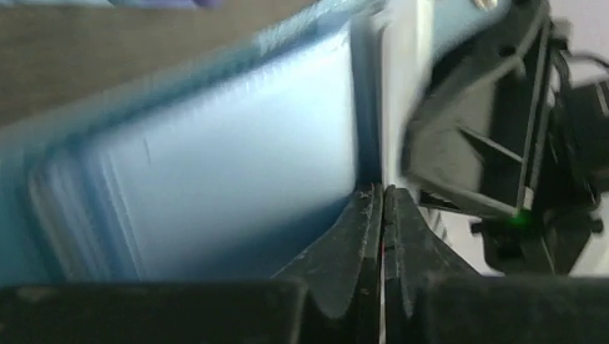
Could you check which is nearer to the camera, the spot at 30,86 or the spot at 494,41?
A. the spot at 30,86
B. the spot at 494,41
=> B
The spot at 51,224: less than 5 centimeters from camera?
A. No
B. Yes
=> A
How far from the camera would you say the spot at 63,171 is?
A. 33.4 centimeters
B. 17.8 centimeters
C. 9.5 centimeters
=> C
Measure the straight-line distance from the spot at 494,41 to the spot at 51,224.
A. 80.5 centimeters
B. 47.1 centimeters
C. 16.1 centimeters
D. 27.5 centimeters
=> C
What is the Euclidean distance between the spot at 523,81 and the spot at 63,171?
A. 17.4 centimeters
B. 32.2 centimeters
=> A
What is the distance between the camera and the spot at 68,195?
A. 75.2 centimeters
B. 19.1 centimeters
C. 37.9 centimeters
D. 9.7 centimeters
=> D
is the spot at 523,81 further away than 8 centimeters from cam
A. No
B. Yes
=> B
